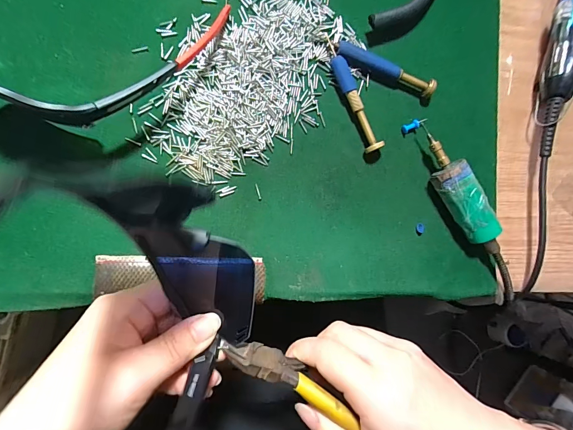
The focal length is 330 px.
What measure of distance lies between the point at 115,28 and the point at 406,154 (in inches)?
9.71

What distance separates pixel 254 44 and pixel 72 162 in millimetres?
161

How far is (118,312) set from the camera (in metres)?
0.17

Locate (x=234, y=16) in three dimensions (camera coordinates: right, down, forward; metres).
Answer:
(-0.041, -0.154, 0.259)

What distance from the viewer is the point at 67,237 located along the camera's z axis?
0.23m

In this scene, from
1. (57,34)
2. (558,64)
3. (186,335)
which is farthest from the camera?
(558,64)

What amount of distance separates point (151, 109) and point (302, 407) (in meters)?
0.23

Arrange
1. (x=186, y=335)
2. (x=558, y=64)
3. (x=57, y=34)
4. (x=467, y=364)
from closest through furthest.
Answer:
(x=186, y=335), (x=57, y=34), (x=558, y=64), (x=467, y=364)

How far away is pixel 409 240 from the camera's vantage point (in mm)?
278

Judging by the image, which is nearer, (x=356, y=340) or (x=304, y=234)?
(x=356, y=340)

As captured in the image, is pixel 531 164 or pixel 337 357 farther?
pixel 531 164

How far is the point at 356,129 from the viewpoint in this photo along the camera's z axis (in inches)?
10.81

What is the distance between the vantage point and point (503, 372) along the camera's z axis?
1.17 m

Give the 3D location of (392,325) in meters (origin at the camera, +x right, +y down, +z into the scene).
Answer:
(0.414, 0.431, 1.320)

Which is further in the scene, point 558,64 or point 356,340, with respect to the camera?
point 558,64

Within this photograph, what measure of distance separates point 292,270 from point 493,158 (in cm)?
20.1

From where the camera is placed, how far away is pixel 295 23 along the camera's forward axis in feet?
0.87

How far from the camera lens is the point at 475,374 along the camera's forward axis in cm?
114.6

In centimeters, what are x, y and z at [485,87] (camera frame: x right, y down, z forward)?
(17.6, -11.3, 30.1)

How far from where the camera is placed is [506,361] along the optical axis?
3.780ft

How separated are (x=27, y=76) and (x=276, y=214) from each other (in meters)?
0.20

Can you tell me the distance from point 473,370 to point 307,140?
121.8cm

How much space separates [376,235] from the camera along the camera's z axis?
274mm
